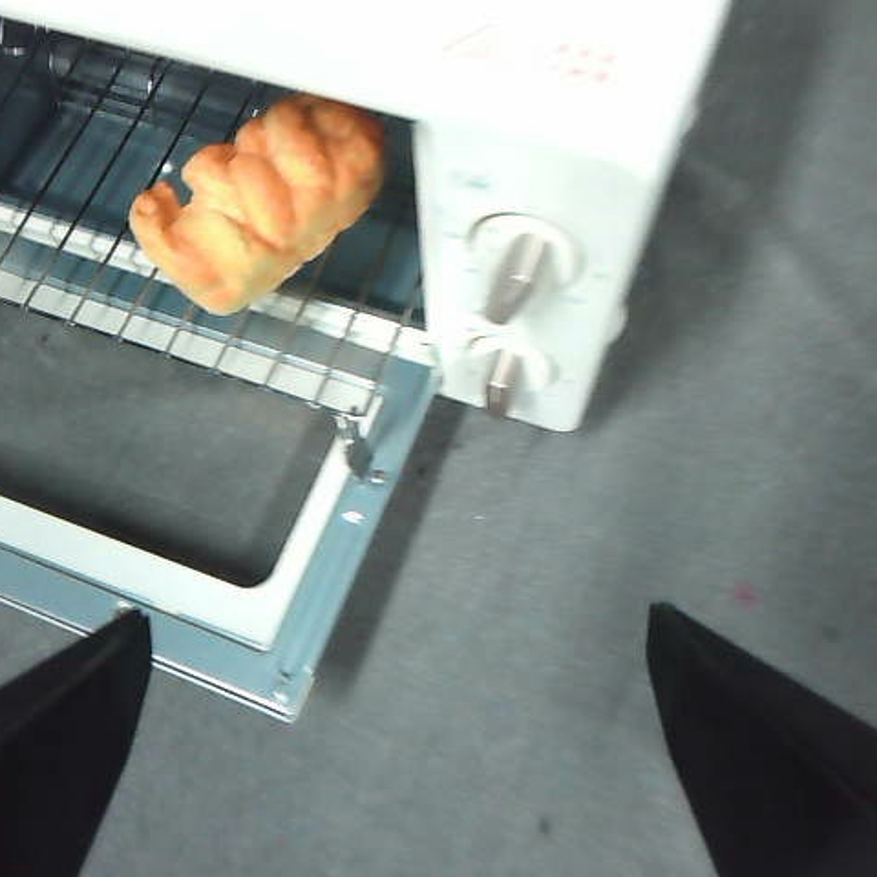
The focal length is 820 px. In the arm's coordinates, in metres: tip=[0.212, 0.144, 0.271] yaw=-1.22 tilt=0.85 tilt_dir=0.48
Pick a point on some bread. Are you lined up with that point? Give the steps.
Bread: pixel (296, 178)
Going straight down, the gripper lands at: (478, 780)
Gap right in the picture ≈ -0.059 m
Gap up in the picture ≈ 0.207 m
Picture right, in the arm's axes = (cos(yaw), sin(yaw)) = (cos(-1.22), sin(-1.22)) = (0.344, -0.939)
Picture up, in the arm's axes = (-sin(yaw), cos(yaw)) = (0.939, 0.344)
Move = gap right × picture right + gap up × picture up = -0.059 × (0.344, -0.939) + 0.207 × (0.939, 0.344) = (0.174, 0.127) m
Target = tip + move = (0.212, 0.144) + (0.174, 0.127) = (0.386, 0.271) m
Distance to move = √(0.174² + 0.127²) = 0.215 m
Lined up (within 0.02 m)? 0.215 ≥ 0.02, so no
